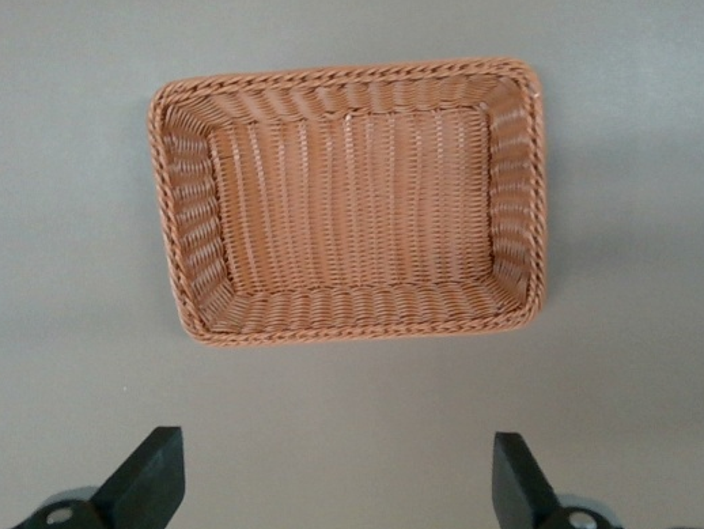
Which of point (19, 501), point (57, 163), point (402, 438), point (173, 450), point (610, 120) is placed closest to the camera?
point (173, 450)

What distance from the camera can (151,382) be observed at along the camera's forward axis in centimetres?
58.9

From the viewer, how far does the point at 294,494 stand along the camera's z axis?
612 mm

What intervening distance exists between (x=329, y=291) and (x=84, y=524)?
44.3cm

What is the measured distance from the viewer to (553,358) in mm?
561

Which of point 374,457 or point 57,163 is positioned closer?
point 57,163

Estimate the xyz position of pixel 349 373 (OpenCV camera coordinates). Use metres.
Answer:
(-0.002, 0.118, 0.576)

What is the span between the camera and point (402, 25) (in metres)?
0.49

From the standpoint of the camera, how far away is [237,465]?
0.61 m

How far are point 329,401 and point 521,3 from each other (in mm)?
449

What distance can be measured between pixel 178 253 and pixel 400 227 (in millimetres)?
214

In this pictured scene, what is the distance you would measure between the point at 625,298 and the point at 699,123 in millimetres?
188

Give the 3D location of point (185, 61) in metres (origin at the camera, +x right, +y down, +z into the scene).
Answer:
(-0.160, -0.196, 0.511)

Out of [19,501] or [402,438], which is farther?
[19,501]

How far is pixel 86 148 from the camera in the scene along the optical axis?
1.756 feet

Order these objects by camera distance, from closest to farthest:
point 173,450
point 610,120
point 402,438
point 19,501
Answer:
point 173,450 → point 610,120 → point 402,438 → point 19,501

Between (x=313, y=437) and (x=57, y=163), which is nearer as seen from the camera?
(x=57, y=163)

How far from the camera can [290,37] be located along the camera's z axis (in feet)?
1.65

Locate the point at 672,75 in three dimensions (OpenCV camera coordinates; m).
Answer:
(0.309, -0.183, 0.492)

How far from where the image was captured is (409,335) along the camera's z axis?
50.0 cm

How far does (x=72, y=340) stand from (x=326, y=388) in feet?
0.92

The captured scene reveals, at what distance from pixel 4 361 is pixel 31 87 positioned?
0.29 metres

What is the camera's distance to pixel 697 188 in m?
0.51
